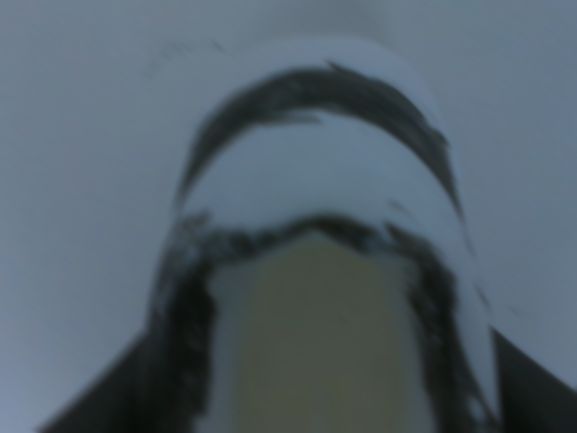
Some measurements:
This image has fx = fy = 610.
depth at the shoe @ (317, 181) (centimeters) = 8.5
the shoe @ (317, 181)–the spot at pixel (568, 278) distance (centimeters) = 8.9
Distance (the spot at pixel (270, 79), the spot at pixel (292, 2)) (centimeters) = 2.4
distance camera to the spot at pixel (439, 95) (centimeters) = 13.6
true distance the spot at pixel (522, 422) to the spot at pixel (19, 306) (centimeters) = 11.6
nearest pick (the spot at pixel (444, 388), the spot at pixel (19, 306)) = spot at pixel (444, 388)
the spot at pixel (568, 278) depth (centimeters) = 14.5
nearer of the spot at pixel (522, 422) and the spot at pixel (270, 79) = spot at pixel (522, 422)
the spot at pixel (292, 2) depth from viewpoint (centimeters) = 13.2
